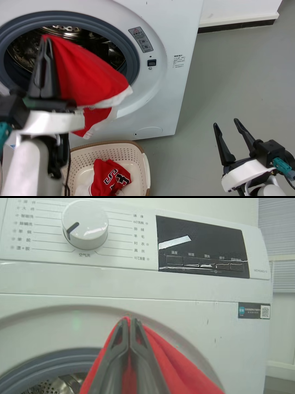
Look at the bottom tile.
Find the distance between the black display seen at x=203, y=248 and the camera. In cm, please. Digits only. 23.9
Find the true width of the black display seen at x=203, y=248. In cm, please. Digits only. 7.9
